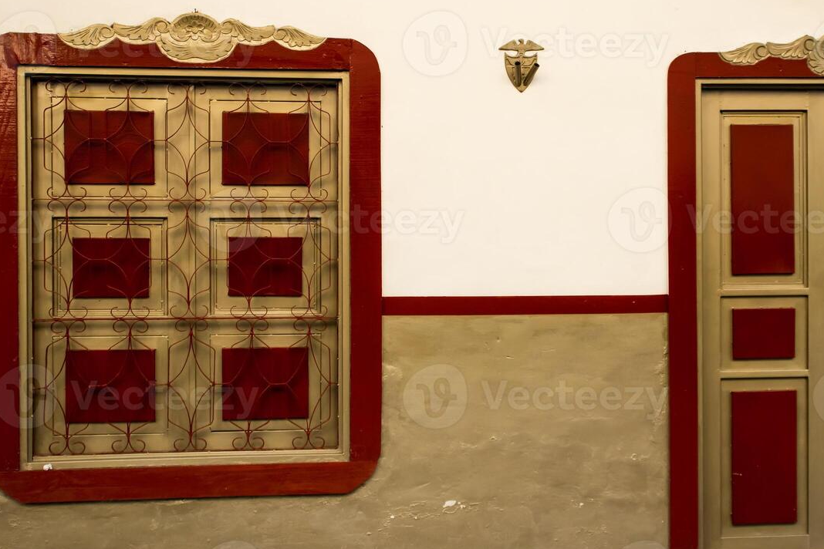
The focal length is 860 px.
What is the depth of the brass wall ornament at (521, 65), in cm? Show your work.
Opposite edges: (521, 38), (521, 93)
Real span ≈ 23.9 cm
Span in the image = 93 − 38 = 55 px
Distance = focal length × real span / span in the image = 860 × 23.9 / 55 = 373.7 cm
